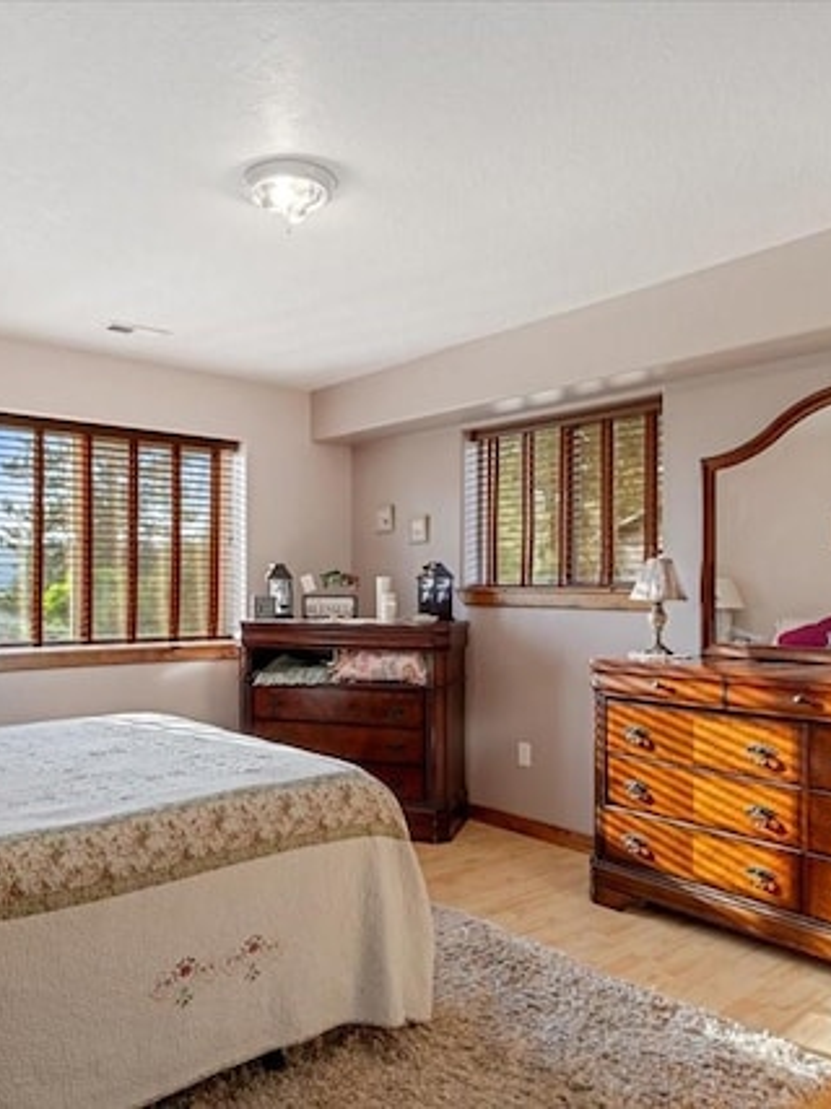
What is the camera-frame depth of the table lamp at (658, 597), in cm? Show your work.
Edges: (645, 561), (672, 652)
Physical size across the view ~ 36.7 cm
Size in pixels = sqrt((672 - 645)**2 + (652 - 561)**2) = 95 px
Focal length ~ 870 px
Distance from the camera = focal length * physical size / size in pixels = 870 * 36.7 / 95 = 336.1 cm
